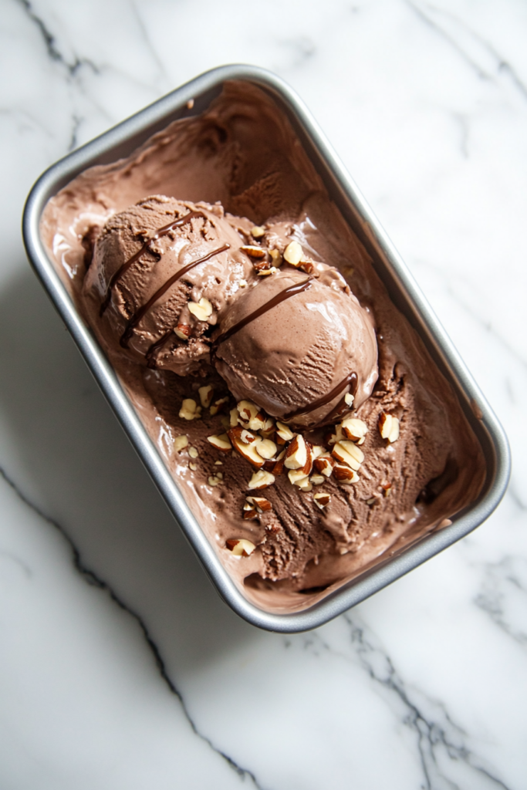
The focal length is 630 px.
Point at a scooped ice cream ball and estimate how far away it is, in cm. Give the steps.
Position in the image: (165, 281)
Edges: (136, 359), (192, 203)
Size in the image = sqrt((192 - 136)^2 + (359 - 203)^2) = 166 px
Actual size: about 6.6 cm
Depth = focal length * actual size / size in the image = 630 * 6.6 / 166 = 25.0 cm
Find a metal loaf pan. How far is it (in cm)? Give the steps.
Position in the image: (390, 278)
Edges: (137, 113), (414, 567)
Size in the image = sqrt((414 - 137)^2 + (567 - 113)^2) = 532 px
Actual size: about 21.7 cm
Depth = focal length * actual size / size in the image = 630 * 21.7 / 532 = 25.7 cm
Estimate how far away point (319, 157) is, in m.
0.264
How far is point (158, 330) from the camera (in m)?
0.250
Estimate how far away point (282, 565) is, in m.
0.272
